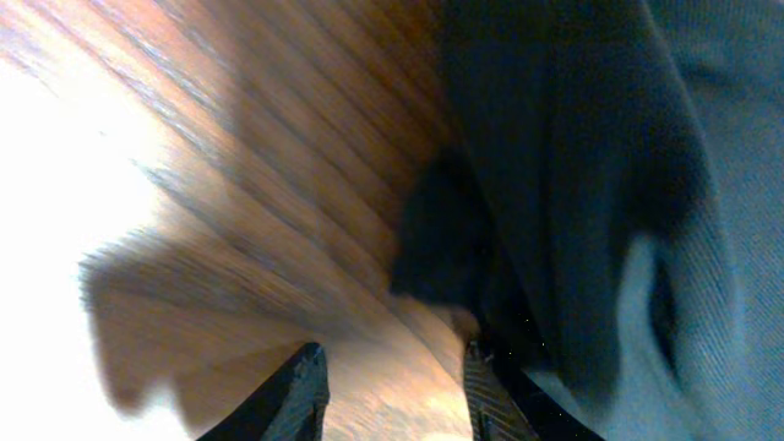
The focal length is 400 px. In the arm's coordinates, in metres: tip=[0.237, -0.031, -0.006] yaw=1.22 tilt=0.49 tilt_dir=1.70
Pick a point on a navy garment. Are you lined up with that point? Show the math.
Navy garment: pixel (616, 96)
Going straight down, the gripper lands at: (376, 342)
Error right in the image ≈ 0.044 m
Error up in the image ≈ 0.062 m
Image right, in the arm's axes = (cos(yaw), sin(yaw)) = (cos(1.22), sin(1.22)) = (0.344, 0.939)
Image up, in the arm's axes = (-sin(yaw), cos(yaw)) = (-0.939, 0.344)
Move = error right × image right + error up × image up = 0.044 × (0.344, 0.939) + 0.062 × (-0.939, 0.344) = (-0.043, 0.063) m
New position = tip + move = (0.237, -0.031) + (-0.043, 0.063) = (0.194, 0.032) m
Distance to move = √((-0.043)² + 0.063²) = 0.076 m
Lined up (within 0.02 m)? 0.076 ≥ 0.02, so no
